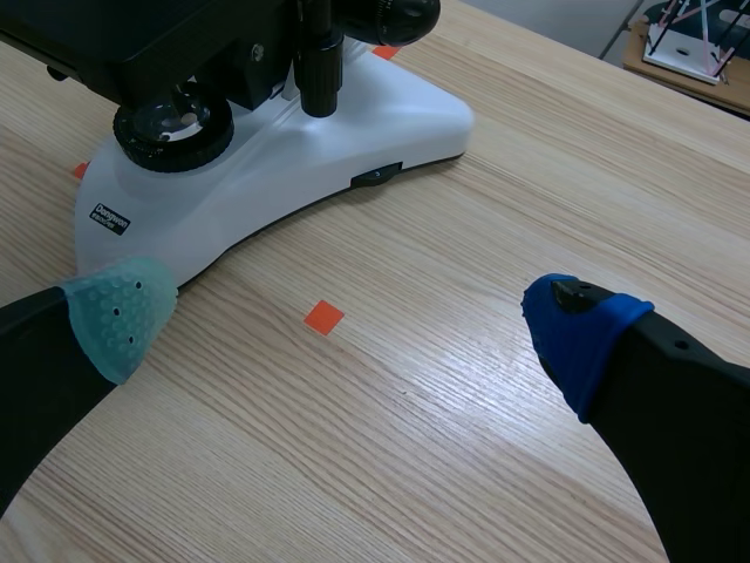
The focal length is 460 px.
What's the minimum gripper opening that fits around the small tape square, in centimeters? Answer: 1.9 centimetres.
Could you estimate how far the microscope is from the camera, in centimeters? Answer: 29.2 centimetres.
